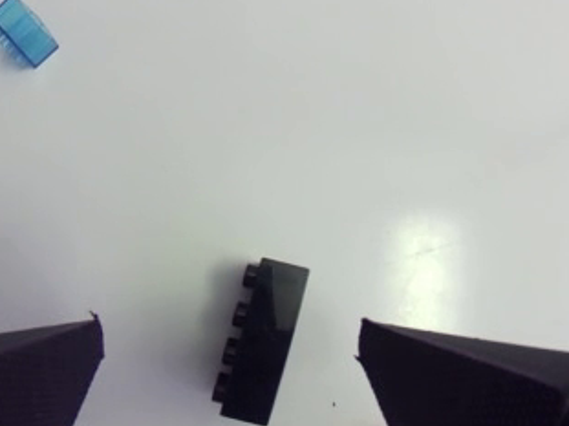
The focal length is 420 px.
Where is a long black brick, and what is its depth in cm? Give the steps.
Location: (257, 340)
Endpoints: (238, 419), (280, 261)
Size in the image = sqrt((280 - 238)^2 + (419 - 261)^2) = 163 px
Actual size: about 6.2 cm
Distance from the camera = focal length * actual size / size in the image = 420 * 6.2 / 163 = 16.0 cm
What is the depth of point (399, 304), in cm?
18.2
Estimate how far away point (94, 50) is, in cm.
20.3
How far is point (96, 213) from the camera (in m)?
0.19
